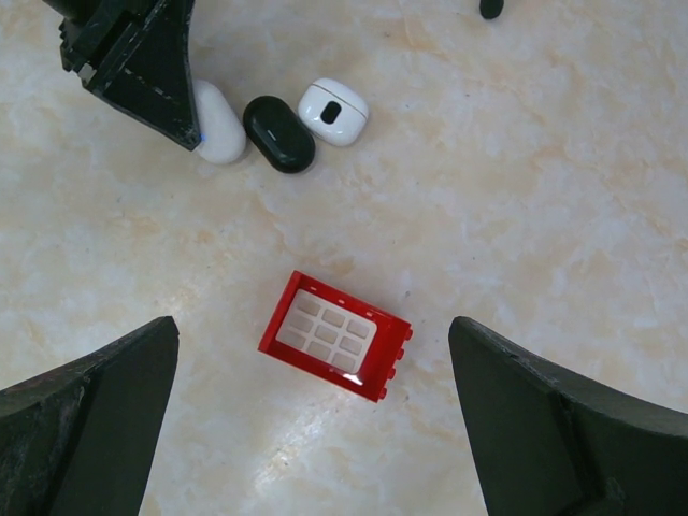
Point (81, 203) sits 35.3 cm from the camera.
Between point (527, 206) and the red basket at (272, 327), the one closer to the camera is the red basket at (272, 327).
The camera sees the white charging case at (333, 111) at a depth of 36.4 cm.
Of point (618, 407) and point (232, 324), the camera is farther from point (232, 324).
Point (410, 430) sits 37.7 cm from the camera.
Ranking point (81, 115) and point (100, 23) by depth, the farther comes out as point (81, 115).
